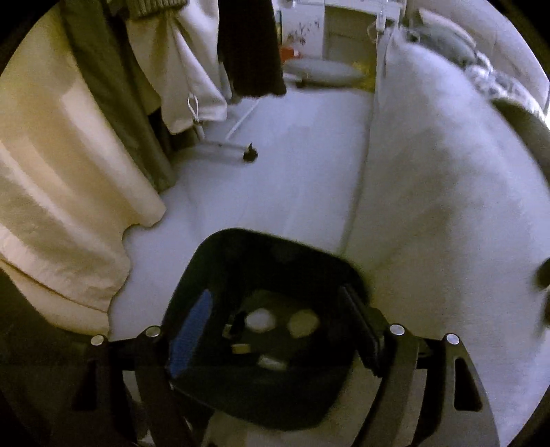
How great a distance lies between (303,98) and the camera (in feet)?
2.939

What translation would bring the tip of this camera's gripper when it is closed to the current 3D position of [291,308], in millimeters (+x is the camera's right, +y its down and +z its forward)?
(36, 133, 317)

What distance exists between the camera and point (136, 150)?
0.462 m

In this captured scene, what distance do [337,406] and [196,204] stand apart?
2.032 feet

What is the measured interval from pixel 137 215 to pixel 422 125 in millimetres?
696

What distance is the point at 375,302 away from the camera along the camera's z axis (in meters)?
0.201

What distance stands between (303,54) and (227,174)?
1168 mm

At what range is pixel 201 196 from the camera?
0.636 metres

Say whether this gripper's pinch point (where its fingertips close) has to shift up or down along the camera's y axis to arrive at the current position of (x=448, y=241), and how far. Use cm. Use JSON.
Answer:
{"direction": "up", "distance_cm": 2.9}

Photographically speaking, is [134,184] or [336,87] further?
[336,87]

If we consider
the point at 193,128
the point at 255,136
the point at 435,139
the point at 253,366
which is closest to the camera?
the point at 435,139

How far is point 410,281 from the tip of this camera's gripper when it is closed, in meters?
0.122

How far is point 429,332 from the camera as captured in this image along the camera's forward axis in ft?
0.349

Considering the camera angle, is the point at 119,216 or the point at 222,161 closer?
the point at 119,216

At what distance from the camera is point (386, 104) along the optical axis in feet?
1.629

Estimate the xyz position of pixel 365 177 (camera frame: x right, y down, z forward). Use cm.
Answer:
(24.7, -14.6, 52.4)

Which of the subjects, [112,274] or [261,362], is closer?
[261,362]

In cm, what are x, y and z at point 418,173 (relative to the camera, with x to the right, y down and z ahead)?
(17.7, -7.2, 21.1)

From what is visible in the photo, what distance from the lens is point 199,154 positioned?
2.382 ft

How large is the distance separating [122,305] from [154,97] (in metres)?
0.587

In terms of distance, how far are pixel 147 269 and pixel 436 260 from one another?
64.8 cm

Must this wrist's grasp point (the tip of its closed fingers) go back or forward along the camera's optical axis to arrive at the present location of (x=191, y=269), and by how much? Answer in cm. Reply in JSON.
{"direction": "forward", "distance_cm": 10.7}

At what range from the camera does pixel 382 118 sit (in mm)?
513

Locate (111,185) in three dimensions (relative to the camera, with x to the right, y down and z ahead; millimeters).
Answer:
(-397, -112, 389)

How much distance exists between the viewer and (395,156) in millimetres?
306

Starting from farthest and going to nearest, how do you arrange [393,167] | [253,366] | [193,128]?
1. [193,128]
2. [253,366]
3. [393,167]

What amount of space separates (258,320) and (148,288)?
33.2 centimetres
